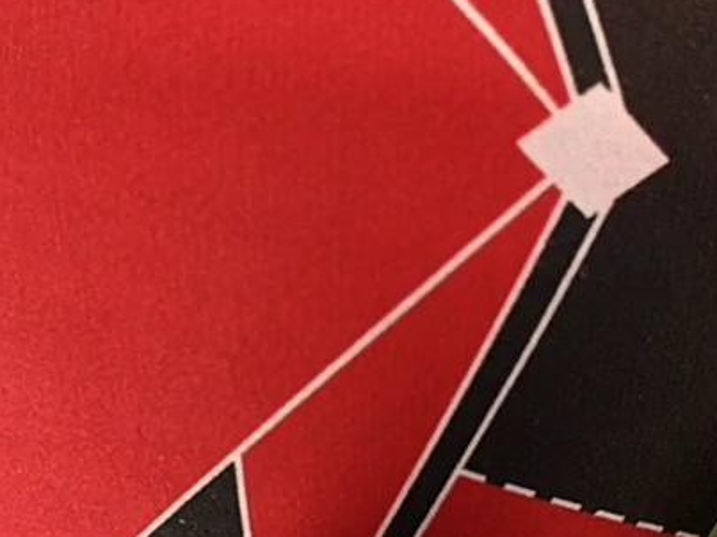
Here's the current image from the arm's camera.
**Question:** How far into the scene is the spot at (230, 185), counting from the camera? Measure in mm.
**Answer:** 69 millimetres.

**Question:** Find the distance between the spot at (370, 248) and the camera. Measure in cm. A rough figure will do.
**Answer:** 7 centimetres.

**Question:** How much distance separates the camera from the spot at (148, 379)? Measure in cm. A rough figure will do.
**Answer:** 8 centimetres.

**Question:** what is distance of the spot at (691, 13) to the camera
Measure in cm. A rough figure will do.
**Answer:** 6 centimetres.

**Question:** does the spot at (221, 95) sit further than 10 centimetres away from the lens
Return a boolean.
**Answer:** False

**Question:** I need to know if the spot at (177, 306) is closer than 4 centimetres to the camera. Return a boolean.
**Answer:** False

